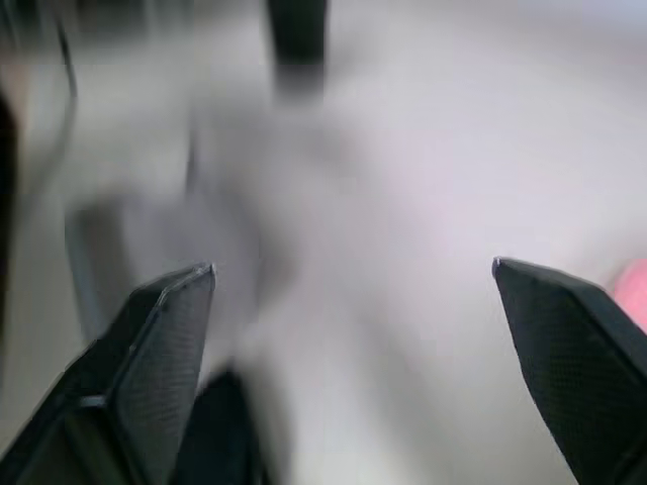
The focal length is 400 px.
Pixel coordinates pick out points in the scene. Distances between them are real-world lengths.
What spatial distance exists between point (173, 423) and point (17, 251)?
30.1 centimetres

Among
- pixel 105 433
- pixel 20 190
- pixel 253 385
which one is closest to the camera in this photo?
pixel 105 433

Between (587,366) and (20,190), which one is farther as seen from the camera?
(20,190)

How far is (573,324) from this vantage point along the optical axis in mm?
68

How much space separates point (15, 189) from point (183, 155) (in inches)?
5.97

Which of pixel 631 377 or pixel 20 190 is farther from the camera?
pixel 20 190

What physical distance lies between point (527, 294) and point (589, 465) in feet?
0.106

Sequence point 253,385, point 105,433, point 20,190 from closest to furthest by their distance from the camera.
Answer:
point 105,433, point 253,385, point 20,190

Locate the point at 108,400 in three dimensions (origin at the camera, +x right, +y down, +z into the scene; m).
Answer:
(-0.029, 0.022, 0.054)

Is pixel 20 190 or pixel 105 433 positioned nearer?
pixel 105 433

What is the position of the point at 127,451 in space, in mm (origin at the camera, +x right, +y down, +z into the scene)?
(-28, 30, 58)

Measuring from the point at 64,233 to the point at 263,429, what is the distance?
0.726 feet

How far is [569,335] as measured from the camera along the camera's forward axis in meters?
0.069

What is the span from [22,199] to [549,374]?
0.401m

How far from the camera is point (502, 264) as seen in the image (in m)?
0.097

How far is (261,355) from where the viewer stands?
21.8 centimetres

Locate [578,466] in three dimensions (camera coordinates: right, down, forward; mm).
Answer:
(45, 38, 68)

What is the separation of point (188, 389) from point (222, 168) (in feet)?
0.900

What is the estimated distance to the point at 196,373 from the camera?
84 mm

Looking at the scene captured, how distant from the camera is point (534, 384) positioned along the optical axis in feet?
0.269

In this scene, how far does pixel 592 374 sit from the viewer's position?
0.209 feet

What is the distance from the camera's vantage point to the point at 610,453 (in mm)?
61

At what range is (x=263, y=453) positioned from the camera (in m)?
0.185
